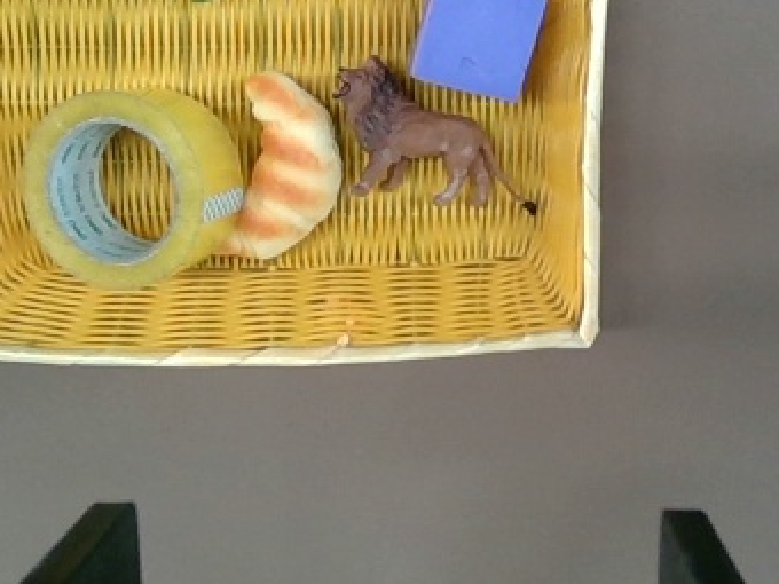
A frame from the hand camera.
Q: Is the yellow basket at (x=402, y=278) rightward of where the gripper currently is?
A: no
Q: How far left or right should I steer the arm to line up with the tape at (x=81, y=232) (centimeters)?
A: 20.5 left
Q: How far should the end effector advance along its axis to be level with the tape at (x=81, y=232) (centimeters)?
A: 34.4
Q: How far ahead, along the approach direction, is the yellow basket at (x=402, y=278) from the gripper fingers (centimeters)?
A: 39.0
